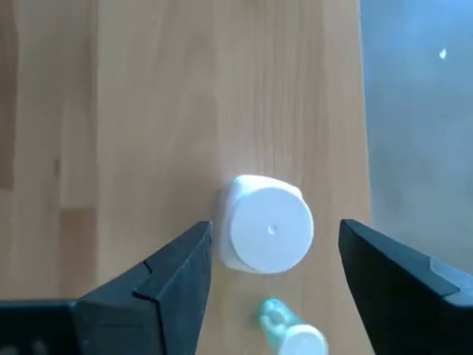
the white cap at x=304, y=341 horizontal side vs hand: Right.
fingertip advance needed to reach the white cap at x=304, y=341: 2.8 centimetres.
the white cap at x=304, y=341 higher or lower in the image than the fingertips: Lower.
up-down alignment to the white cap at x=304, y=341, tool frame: 8.1 centimetres down.
